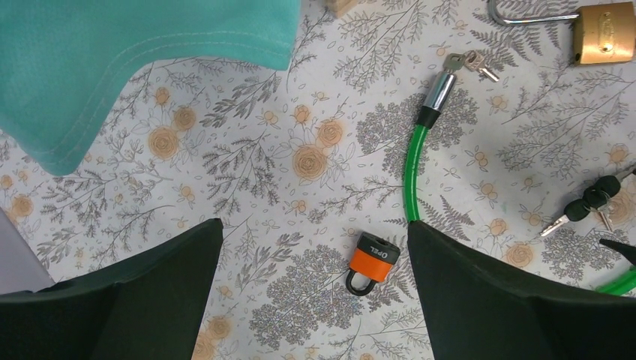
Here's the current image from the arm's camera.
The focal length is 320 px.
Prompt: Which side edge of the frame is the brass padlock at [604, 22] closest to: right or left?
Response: right

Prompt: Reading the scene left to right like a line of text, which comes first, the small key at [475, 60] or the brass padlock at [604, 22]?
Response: the small key

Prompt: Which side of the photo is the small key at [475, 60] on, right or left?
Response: right

